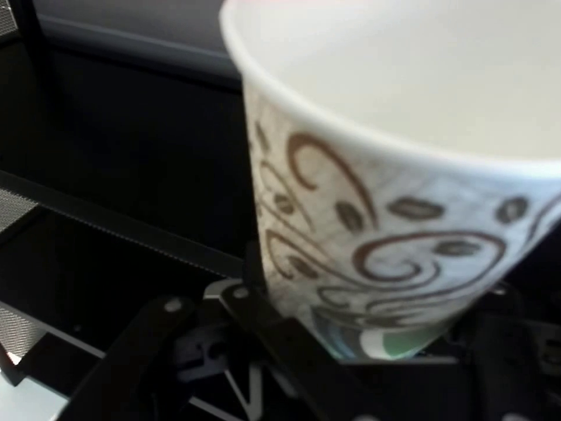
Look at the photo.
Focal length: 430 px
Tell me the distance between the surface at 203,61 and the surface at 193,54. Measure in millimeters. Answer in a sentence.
From the surface at 203,61 to the surface at 193,54 it is 17 mm.
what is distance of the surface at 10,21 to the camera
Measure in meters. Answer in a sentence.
The surface at 10,21 lies at roughly 0.662 m from the camera.
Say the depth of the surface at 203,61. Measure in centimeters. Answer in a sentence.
The surface at 203,61 sits 56.8 cm from the camera.
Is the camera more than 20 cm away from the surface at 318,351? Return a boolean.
false
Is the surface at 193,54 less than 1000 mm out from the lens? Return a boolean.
true
